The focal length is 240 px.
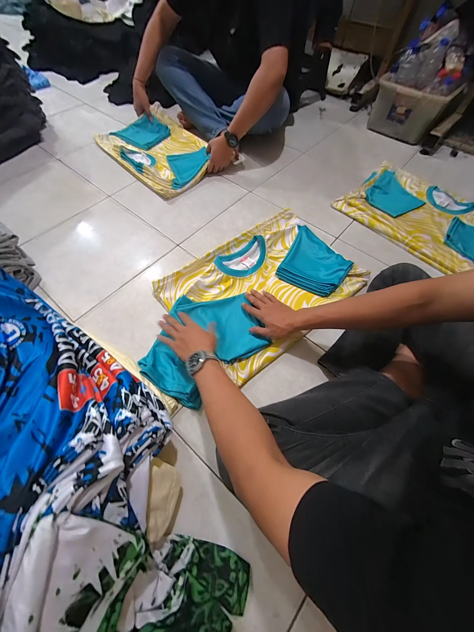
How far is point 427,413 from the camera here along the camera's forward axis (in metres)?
0.411

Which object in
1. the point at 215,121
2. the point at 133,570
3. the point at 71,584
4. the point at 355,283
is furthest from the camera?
the point at 215,121

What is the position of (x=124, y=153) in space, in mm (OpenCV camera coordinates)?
(-480, -694, 1007)

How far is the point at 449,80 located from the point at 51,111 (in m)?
1.842

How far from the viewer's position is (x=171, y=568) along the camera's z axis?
41.1cm

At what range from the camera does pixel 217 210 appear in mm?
895

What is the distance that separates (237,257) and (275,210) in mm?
313

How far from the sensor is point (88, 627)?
0.948 ft

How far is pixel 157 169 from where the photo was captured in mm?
981

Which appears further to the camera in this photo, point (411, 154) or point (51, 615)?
point (411, 154)

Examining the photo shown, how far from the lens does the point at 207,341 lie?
0.513 meters

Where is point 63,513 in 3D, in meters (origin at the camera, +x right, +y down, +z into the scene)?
(-0.203, 0.231, 0.275)

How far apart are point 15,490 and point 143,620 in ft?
1.000

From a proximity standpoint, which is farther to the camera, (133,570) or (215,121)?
(215,121)

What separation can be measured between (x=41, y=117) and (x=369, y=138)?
1535 mm

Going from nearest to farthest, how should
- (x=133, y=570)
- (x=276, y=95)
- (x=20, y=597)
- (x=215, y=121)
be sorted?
(x=20, y=597) < (x=133, y=570) < (x=276, y=95) < (x=215, y=121)

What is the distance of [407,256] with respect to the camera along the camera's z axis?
29.99 inches

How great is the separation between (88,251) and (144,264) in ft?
0.662

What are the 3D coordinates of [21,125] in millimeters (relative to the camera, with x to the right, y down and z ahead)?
(-919, -812, 1005)

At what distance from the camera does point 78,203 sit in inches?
35.65

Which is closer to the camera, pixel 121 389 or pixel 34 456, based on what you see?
pixel 34 456

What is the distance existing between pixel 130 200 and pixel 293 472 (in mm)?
1019

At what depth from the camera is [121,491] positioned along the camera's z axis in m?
0.329
